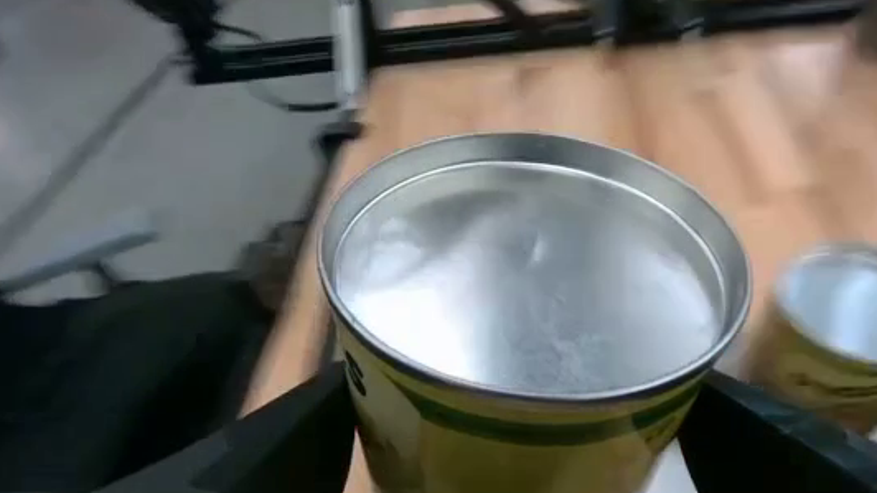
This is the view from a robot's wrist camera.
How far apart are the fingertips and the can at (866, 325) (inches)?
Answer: around 7.4 inches
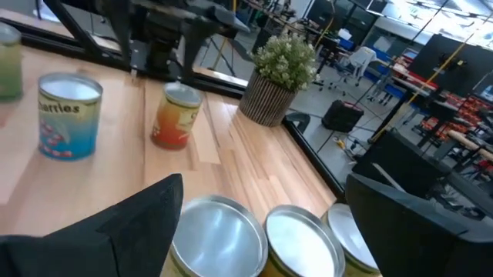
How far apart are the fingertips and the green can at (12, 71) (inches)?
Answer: around 17.5 inches
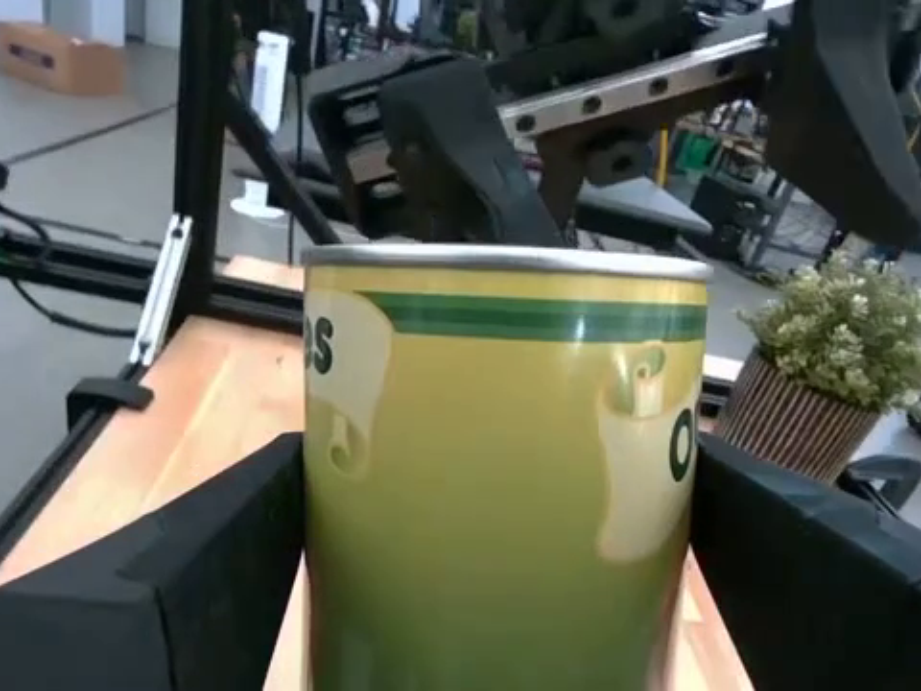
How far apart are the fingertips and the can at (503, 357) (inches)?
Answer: around 1.5 inches
